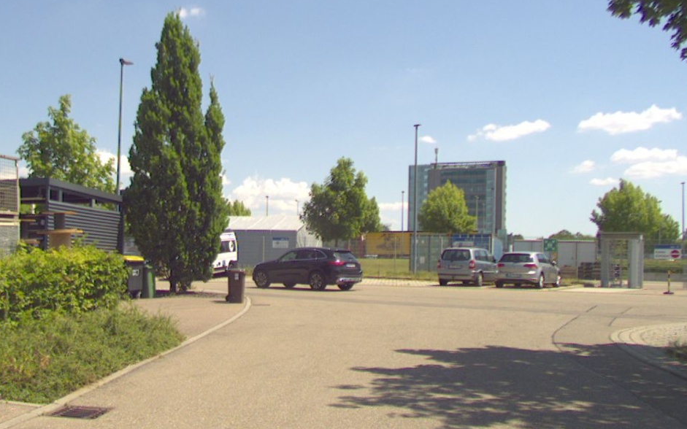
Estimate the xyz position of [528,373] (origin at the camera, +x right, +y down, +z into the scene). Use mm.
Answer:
(2160, 1874, 9339)

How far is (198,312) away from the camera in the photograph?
17876 mm

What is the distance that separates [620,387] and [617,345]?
160 inches

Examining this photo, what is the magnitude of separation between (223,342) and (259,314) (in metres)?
5.60

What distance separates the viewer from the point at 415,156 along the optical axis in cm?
3877

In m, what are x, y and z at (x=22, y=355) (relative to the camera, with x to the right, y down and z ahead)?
(-3.44, 1.48, 7.34)

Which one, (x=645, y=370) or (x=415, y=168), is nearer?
(x=645, y=370)

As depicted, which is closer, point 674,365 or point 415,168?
point 674,365

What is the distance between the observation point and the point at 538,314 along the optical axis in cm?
1922

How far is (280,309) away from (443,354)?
9.07 metres

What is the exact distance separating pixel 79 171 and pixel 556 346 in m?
21.2

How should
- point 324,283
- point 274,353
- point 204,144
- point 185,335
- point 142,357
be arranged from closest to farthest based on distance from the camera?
point 142,357
point 274,353
point 185,335
point 204,144
point 324,283

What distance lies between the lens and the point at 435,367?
31.5ft

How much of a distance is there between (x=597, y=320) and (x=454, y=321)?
10.7ft

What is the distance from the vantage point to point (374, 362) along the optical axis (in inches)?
394

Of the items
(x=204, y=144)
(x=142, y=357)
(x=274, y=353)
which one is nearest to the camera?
(x=142, y=357)

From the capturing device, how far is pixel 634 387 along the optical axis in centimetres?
868

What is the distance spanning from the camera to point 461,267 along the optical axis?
3160 centimetres

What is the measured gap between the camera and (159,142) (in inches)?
909

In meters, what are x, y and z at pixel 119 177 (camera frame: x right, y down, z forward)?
(-8.01, -1.33, 25.29)

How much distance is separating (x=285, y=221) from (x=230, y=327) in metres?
43.9

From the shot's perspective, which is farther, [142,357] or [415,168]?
[415,168]

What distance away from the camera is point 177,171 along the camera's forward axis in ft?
74.6
